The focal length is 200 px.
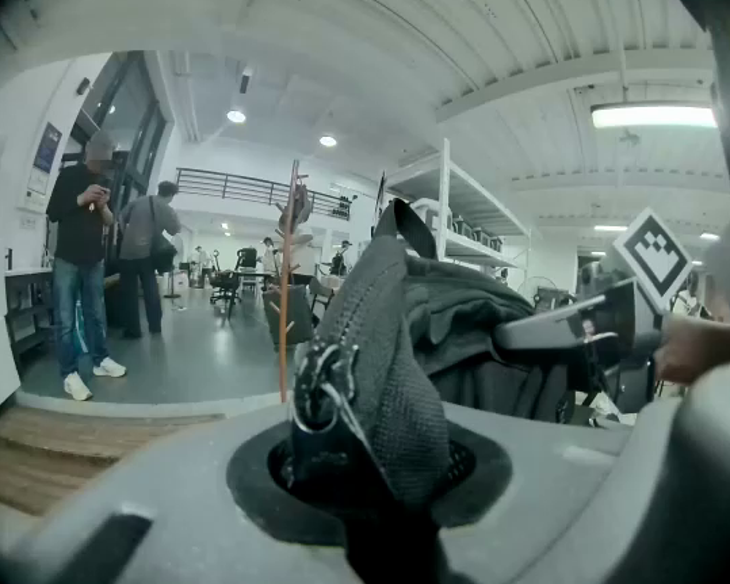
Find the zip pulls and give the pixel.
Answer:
[317,366]

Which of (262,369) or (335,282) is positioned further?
(335,282)

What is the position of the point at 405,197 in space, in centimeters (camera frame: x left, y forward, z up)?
(-34.1, 161.5, 80.0)

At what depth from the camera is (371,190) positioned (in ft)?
26.33

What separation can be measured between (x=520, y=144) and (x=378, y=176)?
6.71 m

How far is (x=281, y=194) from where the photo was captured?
6050 mm

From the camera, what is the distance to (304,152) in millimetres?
6084

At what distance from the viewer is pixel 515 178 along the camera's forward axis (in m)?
2.44

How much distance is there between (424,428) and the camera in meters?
0.07

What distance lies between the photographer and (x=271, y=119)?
4.44 metres

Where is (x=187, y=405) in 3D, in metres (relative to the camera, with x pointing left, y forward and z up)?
(1.180, 0.996, -0.753)

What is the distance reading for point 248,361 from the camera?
5.730ft

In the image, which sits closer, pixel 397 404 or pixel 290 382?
pixel 397 404

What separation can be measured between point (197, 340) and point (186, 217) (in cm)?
499.6

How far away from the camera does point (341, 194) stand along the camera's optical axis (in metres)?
7.38

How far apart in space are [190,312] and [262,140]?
5.59 meters

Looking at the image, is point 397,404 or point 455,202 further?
point 455,202

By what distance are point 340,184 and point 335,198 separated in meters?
0.60
